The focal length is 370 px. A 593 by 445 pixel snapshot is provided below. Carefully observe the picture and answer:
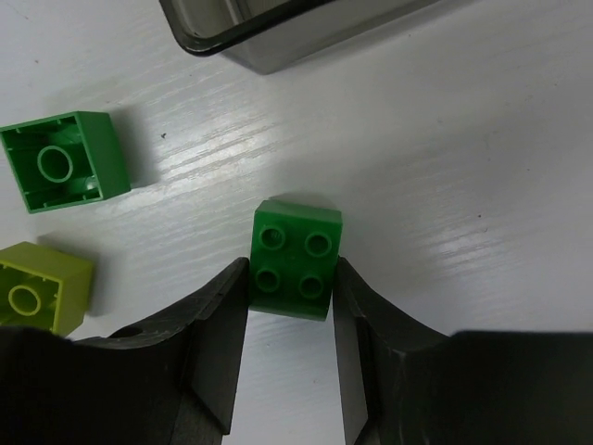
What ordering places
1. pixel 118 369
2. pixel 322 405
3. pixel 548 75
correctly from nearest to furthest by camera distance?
pixel 118 369 < pixel 548 75 < pixel 322 405

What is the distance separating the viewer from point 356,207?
5.82 inches

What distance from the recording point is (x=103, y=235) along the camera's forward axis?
0.159m

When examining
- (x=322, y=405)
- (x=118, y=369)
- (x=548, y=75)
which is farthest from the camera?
(x=322, y=405)

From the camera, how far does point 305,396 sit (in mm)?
173

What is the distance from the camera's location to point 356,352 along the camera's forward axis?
0.243ft

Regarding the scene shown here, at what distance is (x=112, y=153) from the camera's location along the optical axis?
5.48 inches

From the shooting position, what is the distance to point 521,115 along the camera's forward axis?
5.31 inches

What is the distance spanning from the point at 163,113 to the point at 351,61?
76 millimetres

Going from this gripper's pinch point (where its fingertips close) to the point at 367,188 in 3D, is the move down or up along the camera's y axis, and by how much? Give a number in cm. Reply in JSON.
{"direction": "up", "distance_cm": 3.2}

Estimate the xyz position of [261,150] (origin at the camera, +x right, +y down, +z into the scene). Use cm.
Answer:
(-1.7, -2.7, 14.5)

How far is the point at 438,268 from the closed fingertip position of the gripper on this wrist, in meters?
0.062

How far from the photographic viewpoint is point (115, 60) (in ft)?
0.459

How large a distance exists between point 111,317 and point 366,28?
0.165 m

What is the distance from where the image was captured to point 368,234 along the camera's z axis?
0.150 meters

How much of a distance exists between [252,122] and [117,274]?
9.2 centimetres

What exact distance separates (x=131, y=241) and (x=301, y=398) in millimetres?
107

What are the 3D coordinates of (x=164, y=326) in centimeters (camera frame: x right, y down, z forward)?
(-3.0, 2.3, 7.8)

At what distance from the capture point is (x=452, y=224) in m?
0.147

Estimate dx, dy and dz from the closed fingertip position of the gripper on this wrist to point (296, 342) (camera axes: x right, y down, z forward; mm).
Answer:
(2, 37, 16)

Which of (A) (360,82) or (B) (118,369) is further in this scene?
(A) (360,82)

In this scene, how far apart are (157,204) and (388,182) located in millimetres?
96

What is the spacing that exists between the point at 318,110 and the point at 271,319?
0.302 feet

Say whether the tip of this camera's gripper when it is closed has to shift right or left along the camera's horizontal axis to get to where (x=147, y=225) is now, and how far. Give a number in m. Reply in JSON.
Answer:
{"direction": "left", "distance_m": 0.062}

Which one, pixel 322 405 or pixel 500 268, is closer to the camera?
pixel 500 268

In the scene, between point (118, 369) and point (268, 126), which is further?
point (268, 126)

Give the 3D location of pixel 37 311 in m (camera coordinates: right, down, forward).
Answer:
(-0.110, 0.038, 0.148)
